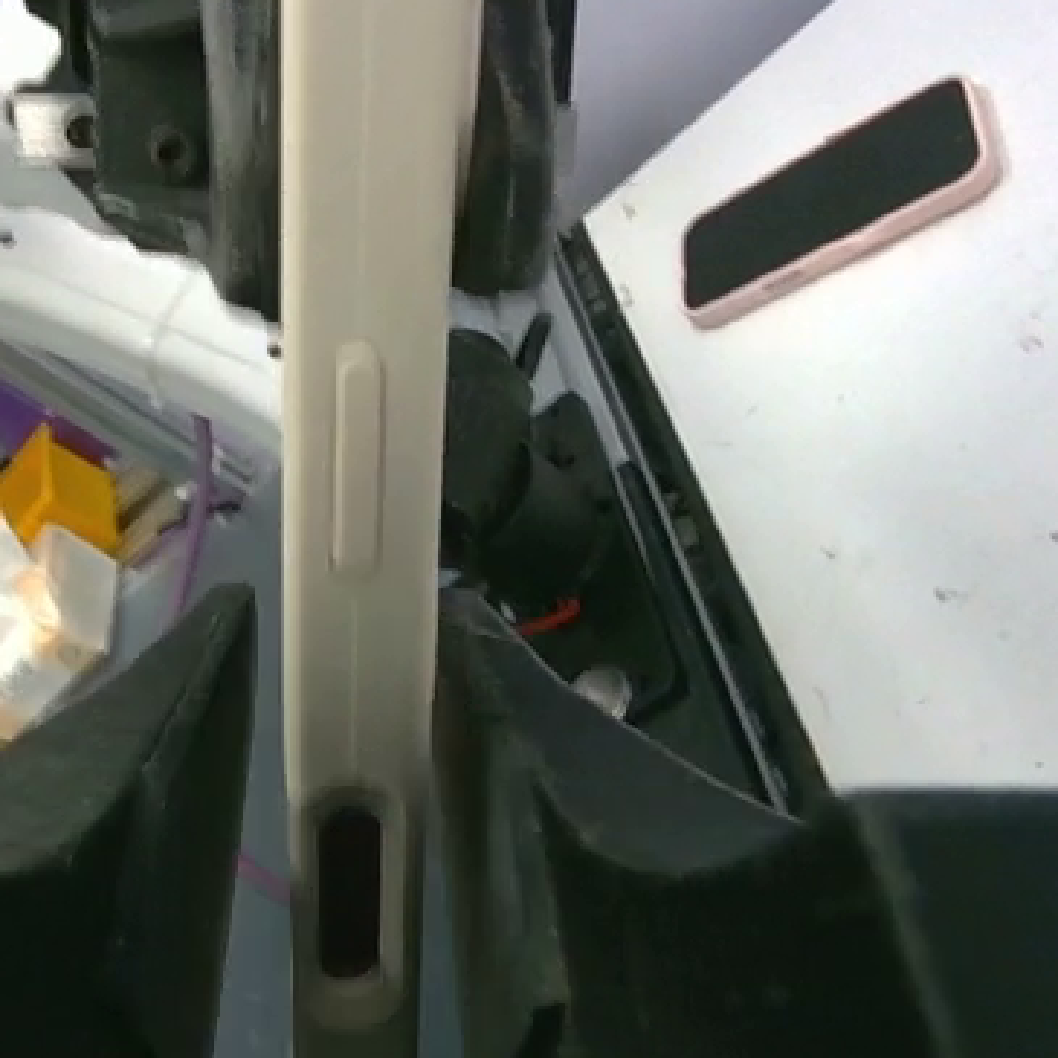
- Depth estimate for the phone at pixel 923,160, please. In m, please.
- About 0.492 m
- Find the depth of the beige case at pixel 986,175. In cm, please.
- About 46.9 cm
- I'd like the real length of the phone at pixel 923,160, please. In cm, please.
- About 14.8 cm
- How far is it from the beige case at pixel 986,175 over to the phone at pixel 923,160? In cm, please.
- About 3.1 cm
